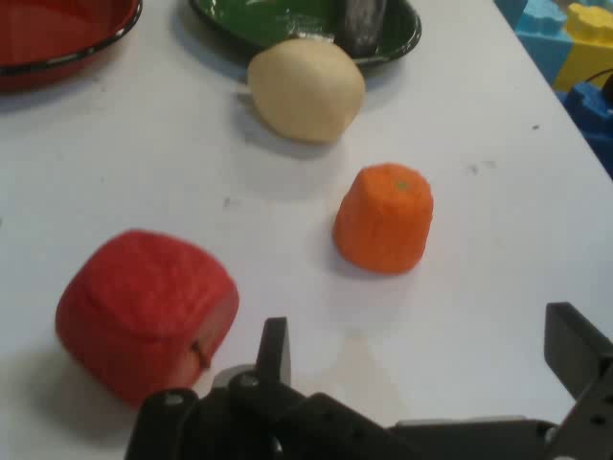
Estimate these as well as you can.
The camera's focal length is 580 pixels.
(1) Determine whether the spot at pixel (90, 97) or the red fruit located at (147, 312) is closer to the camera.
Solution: the red fruit located at (147, 312)
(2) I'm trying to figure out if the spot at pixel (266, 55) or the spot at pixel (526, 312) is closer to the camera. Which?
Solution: the spot at pixel (526, 312)
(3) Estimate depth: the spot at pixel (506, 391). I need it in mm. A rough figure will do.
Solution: about 315 mm
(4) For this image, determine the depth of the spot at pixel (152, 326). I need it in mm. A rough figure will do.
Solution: about 230 mm
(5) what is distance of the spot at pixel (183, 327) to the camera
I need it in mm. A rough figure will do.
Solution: about 233 mm
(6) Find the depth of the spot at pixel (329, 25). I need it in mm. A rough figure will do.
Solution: about 582 mm
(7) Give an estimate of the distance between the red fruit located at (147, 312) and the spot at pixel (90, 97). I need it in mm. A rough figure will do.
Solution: about 252 mm
